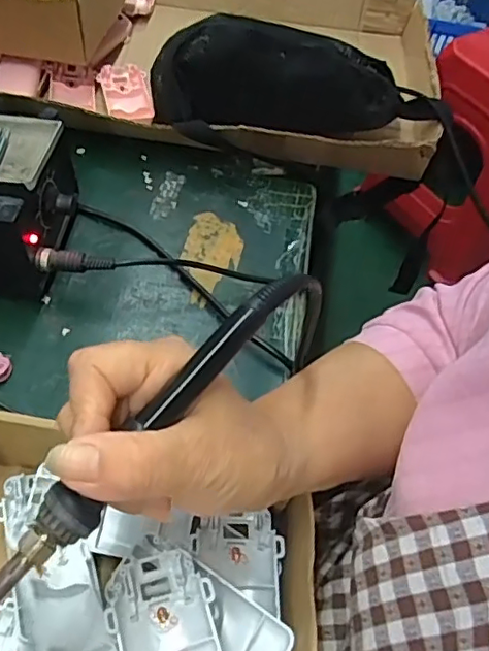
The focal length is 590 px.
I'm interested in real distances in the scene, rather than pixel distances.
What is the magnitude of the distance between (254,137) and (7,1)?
0.844 feet

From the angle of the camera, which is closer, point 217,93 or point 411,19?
point 217,93

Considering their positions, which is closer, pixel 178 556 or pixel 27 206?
pixel 178 556

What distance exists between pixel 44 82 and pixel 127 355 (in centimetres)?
46.0

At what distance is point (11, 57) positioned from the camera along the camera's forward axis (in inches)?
22.16

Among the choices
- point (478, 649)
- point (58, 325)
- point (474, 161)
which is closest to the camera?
point (478, 649)

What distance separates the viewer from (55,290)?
0.465 m

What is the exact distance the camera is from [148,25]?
695 mm

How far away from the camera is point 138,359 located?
0.238 meters

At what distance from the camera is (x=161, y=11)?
716 mm

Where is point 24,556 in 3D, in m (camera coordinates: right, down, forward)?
(-0.082, 0.085, 0.220)

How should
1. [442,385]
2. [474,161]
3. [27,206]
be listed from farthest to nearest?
[474,161] > [27,206] > [442,385]

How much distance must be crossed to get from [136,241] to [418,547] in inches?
12.75

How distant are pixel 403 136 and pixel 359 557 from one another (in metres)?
0.473

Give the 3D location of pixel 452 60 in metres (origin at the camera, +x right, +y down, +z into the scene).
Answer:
(0.425, -0.553, 1.222)

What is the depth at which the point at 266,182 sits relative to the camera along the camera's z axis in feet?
1.839

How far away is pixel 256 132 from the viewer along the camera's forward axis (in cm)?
53.1

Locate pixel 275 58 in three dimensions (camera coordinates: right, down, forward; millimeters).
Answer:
(27, -243, 520)

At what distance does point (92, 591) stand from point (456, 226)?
1.244m

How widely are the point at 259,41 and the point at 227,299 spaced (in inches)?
9.36

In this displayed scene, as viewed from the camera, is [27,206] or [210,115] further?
[210,115]

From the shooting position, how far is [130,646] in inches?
11.48

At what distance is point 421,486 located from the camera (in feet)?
0.975
